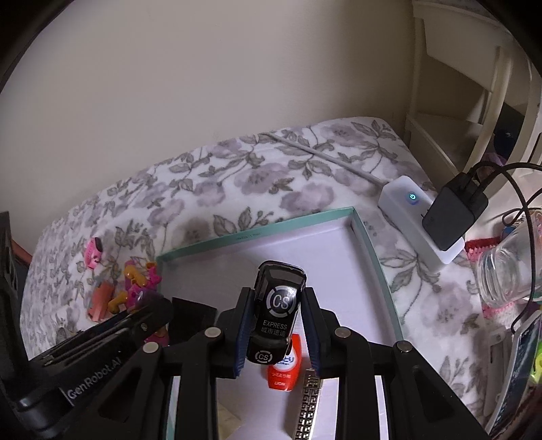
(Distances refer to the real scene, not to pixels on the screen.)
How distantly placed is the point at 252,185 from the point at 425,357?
299 millimetres

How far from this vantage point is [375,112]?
1.117 feet

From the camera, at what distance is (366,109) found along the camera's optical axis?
33.6cm

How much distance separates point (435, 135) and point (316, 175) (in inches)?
11.37

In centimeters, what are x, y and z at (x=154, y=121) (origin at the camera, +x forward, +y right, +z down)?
(31.5, -23.8, -23.2)

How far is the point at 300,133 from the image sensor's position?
33.0cm

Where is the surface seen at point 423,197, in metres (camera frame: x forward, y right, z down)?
(0.193, 0.171, -0.048)

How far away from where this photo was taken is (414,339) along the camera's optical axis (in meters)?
0.15

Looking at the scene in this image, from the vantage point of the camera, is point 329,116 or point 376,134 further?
point 329,116

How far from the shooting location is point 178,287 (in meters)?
0.23

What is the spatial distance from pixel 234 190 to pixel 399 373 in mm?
281

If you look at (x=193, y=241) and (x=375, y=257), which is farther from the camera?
(x=193, y=241)

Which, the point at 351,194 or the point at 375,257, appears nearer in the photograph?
the point at 375,257

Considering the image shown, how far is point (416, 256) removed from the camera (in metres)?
0.19

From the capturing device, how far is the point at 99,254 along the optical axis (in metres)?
0.28

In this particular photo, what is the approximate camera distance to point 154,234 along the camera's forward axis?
0.912 feet

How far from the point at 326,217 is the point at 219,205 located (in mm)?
148

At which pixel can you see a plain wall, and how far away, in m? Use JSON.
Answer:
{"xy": [203, 84], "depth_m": 0.278}
